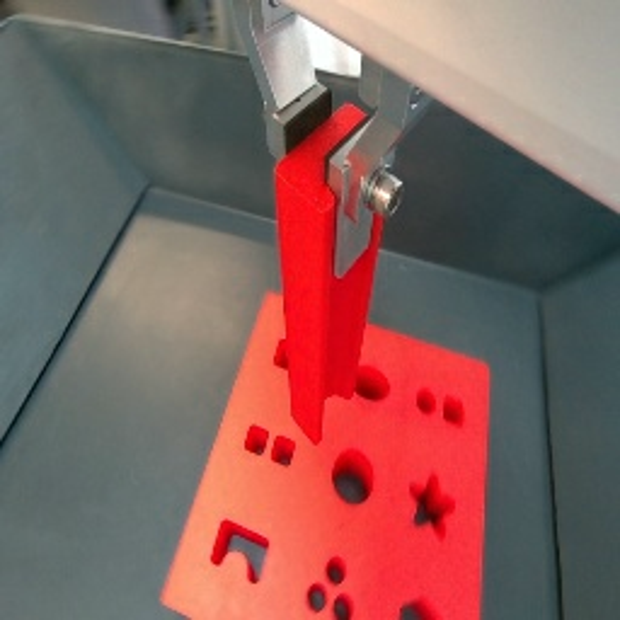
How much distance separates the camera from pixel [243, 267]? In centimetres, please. It's 47.7 cm away.
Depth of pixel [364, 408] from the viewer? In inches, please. Around 13.5 in.
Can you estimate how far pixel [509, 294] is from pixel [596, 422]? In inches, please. I get 5.7 in.
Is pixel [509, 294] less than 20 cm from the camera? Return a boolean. False
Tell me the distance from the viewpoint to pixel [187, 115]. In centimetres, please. Looks like 46.3 cm.
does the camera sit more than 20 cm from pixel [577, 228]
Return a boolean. True
